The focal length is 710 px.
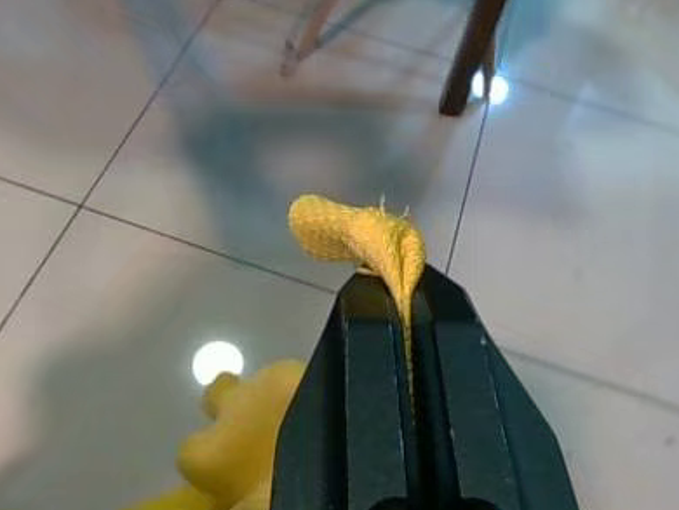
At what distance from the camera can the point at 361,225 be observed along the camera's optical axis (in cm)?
10.5

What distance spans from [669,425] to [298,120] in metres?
0.681

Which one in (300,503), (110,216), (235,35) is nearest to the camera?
(300,503)

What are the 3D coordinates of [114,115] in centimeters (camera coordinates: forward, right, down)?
(107.2, -35.3, -21.9)

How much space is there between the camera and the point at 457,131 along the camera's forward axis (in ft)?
3.758

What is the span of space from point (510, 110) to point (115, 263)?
2.269 ft

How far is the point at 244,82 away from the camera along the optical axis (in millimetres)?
1139

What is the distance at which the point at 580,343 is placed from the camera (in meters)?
0.967

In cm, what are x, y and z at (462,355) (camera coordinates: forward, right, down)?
(8.2, 1.4, 1.1)

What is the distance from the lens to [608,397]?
0.931m

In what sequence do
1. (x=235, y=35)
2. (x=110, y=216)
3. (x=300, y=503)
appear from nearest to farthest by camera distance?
(x=300, y=503) < (x=110, y=216) < (x=235, y=35)

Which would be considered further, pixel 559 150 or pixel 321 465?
pixel 559 150

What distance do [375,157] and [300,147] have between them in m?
0.119

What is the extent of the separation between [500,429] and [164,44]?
1192 millimetres

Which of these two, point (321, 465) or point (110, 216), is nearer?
point (321, 465)

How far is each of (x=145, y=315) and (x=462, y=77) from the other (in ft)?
1.966

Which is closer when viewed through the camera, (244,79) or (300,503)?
(300,503)

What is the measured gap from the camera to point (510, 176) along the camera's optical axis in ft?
3.636

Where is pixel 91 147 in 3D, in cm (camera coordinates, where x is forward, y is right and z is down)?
(103.8, -37.5, -16.4)

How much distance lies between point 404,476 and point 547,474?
1.6 cm

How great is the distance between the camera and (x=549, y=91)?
1219 mm

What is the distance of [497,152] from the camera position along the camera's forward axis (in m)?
1.131

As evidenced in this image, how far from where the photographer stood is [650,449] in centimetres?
90.1
